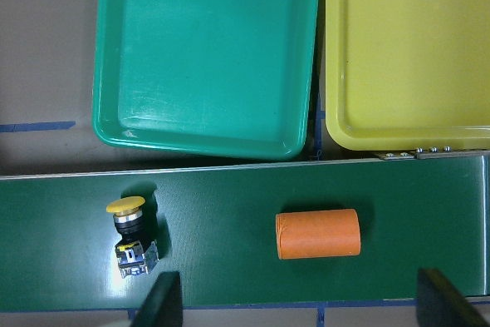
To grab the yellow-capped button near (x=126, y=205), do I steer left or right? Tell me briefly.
Should be left.

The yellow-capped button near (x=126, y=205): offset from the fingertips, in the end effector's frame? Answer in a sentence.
Move 158 millimetres to the left, 37 millimetres down and 236 millimetres forward.

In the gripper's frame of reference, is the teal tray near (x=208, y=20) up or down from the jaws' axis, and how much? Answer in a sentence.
Move 165 millimetres up.

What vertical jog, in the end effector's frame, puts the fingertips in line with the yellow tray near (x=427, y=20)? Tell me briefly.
Target offset 163 millimetres up.

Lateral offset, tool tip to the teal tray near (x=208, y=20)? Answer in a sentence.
My estimate is 84 millimetres to the left.

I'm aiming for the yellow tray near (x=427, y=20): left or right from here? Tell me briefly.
Hmm, right.

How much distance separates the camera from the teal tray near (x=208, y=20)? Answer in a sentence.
Its depth is about 463 millimetres.

